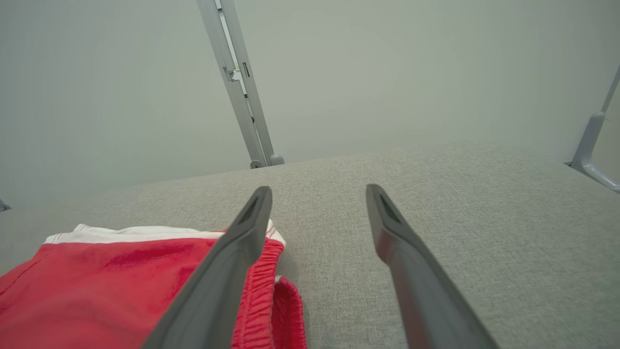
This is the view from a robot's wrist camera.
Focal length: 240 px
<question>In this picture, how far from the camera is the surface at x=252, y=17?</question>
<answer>Around 54.5 centimetres.</answer>
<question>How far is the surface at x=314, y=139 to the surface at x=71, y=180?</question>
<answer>Around 80.6 centimetres.</answer>
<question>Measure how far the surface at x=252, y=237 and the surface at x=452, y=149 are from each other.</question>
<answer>Around 35.6 centimetres.</answer>
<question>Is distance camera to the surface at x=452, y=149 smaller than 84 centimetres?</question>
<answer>Yes.</answer>
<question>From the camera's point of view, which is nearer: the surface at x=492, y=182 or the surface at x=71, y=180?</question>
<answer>The surface at x=492, y=182.</answer>
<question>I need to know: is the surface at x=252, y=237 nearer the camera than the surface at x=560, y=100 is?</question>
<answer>Yes.</answer>
